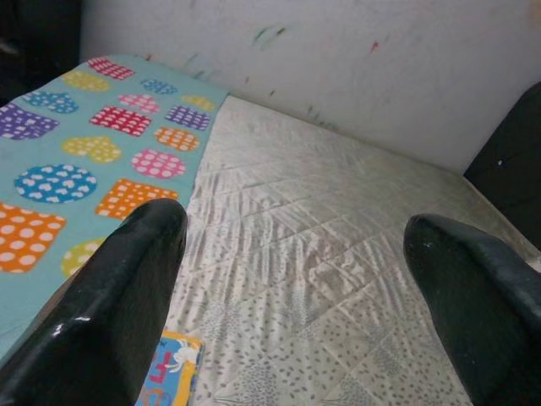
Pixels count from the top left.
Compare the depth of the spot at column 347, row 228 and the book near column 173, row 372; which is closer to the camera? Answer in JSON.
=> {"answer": "book near column 173, row 372"}
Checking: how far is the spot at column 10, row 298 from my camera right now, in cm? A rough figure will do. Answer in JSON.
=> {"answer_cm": 45}
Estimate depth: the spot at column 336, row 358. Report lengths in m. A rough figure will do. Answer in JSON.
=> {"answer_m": 0.56}
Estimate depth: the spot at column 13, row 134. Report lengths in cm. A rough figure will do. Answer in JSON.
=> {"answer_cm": 73}
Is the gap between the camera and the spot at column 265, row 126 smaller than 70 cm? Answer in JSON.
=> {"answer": false}
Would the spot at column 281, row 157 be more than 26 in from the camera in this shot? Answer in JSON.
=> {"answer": true}
